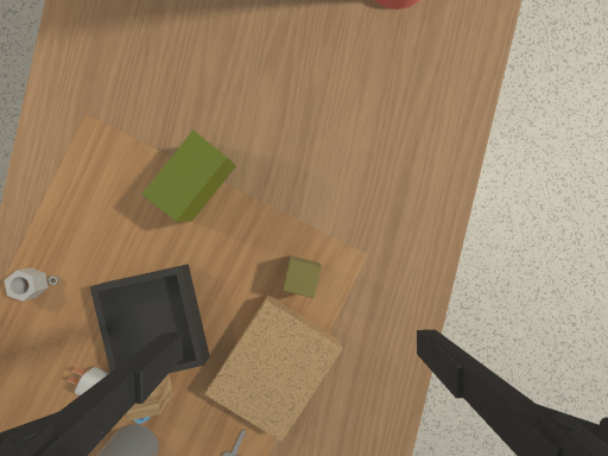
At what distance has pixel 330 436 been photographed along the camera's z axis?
34.9 centimetres

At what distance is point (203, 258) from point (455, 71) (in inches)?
15.77

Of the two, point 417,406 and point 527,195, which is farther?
point 527,195

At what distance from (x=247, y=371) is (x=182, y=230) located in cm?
18.7

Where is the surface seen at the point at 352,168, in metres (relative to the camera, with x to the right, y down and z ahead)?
(0.062, -0.077, 0.343)

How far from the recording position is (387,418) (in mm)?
352

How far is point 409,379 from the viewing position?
0.352 meters

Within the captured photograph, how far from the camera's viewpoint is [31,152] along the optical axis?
32.8cm

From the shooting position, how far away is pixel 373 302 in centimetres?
34.8

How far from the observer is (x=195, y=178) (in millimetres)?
288

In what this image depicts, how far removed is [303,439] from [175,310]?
0.773 feet

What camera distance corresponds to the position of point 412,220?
0.347 meters

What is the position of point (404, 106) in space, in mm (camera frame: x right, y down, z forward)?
(129, -156, 344)

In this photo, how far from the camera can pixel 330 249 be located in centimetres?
34.3

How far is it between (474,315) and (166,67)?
127.0 cm

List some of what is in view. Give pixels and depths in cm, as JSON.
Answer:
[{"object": "tray", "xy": [150, 315], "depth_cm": 33.3}, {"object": "box", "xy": [274, 368], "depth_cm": 31.7}, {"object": "nut", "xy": [20, 287], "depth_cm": 32.4}, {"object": "cube", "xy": [302, 277], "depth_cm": 30.5}, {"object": "plug", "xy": [87, 379], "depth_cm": 31.3}, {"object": "key", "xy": [236, 445], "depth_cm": 34.1}]
